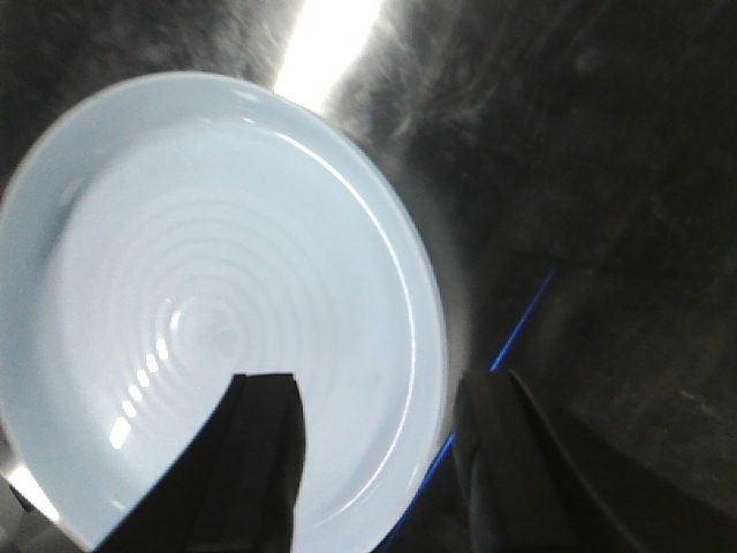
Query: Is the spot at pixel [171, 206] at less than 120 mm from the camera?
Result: Nope
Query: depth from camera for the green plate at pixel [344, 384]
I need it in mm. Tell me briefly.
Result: I don't see the green plate anywhere in the frame.
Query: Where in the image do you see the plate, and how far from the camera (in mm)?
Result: [209, 300], 220 mm
